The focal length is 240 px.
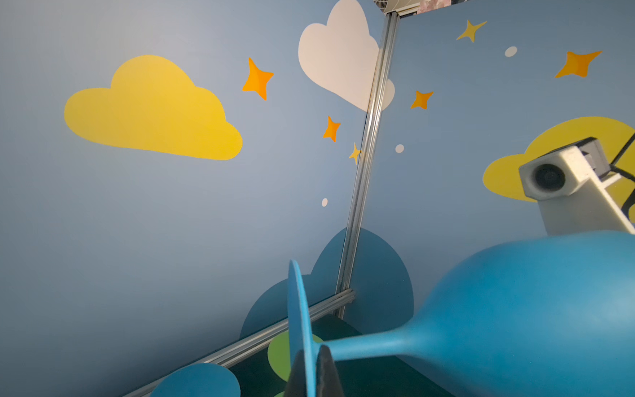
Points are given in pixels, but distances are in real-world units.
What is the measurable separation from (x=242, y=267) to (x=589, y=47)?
82.8 cm

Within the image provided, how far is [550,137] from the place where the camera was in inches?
21.90

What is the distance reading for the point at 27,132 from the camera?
282 millimetres

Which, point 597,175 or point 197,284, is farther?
point 197,284

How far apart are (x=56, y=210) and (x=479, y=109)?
0.84 meters

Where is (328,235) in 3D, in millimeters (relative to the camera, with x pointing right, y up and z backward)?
(33, -117, -784)

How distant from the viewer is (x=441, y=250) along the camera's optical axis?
27.03 inches

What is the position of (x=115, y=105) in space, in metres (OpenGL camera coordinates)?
(-0.278, 0.118, -0.337)

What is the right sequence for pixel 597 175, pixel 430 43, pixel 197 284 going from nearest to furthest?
pixel 597 175
pixel 197 284
pixel 430 43

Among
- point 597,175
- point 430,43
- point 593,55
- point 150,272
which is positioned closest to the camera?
point 597,175

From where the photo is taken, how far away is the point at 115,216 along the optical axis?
1.168ft

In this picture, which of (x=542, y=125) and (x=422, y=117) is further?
(x=422, y=117)

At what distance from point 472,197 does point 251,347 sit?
0.66m

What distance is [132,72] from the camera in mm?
346

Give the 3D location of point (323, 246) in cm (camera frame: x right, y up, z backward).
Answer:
(1.7, -15.1, -77.6)

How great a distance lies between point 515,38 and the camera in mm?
601

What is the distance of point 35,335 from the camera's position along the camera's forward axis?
30.8cm

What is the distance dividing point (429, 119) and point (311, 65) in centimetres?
36.1

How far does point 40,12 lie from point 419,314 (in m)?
0.46

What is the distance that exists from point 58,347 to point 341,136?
2.303 ft

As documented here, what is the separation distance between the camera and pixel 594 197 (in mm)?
186

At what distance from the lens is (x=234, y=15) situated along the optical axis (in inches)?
17.18

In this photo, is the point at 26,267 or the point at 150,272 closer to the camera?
the point at 26,267
